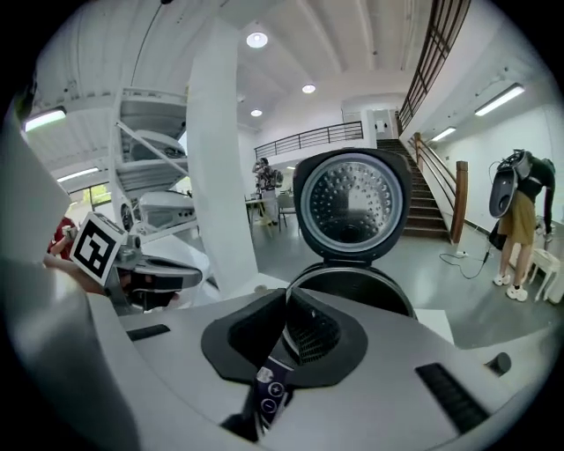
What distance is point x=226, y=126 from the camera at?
632 millimeters

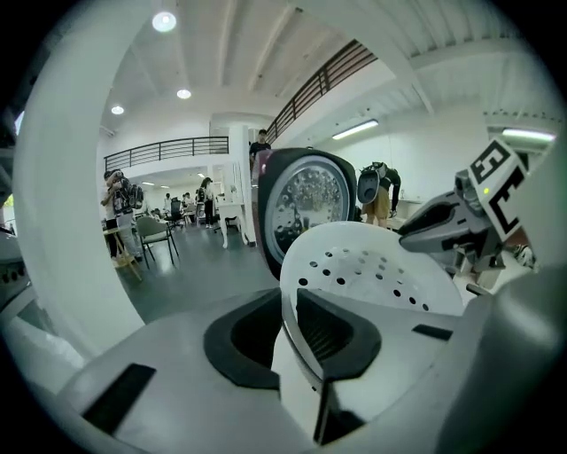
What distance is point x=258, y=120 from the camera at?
4734 millimeters

